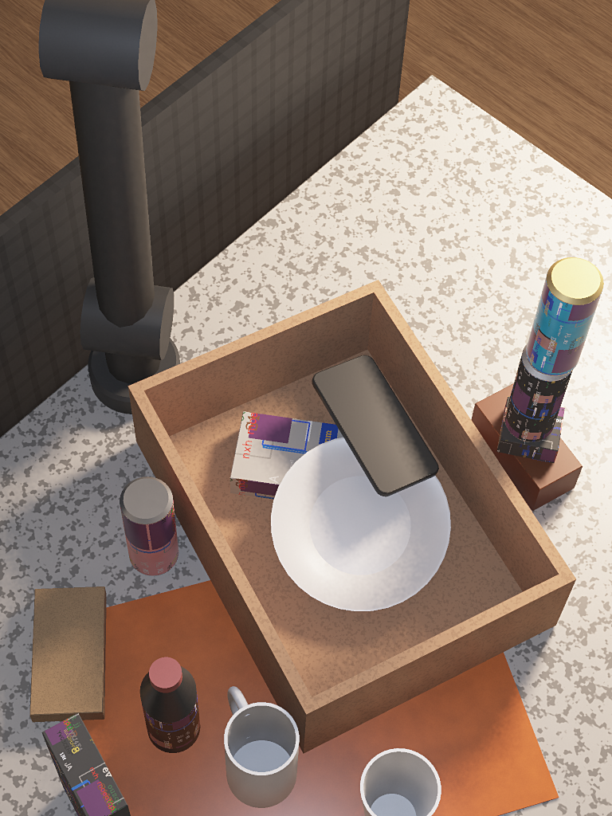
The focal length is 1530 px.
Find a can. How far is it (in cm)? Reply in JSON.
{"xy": [150, 525], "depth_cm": 152.0}
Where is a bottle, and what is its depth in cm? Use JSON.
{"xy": [170, 706], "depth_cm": 142.9}
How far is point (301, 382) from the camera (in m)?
1.748
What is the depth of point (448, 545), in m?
1.650
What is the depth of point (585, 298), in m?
1.400
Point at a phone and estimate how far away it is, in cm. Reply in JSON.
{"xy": [374, 425], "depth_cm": 162.8}
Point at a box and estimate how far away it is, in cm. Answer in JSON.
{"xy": [68, 654], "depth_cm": 155.7}
